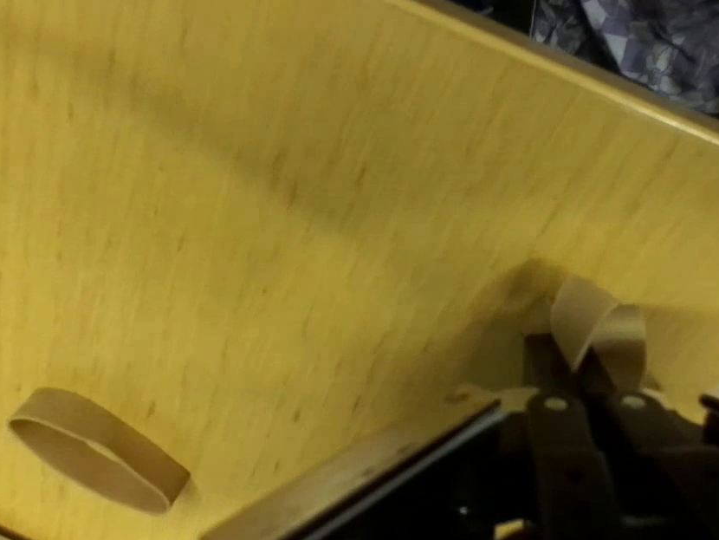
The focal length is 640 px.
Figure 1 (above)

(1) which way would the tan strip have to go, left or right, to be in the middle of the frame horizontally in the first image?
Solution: right
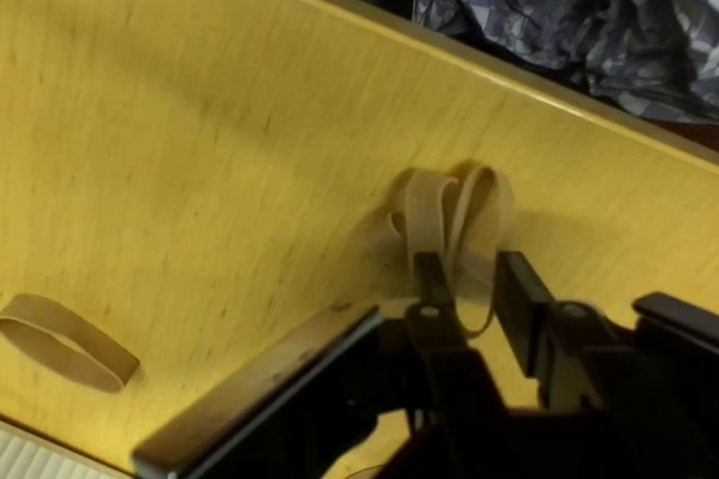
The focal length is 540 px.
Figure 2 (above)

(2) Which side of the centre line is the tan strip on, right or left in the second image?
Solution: left
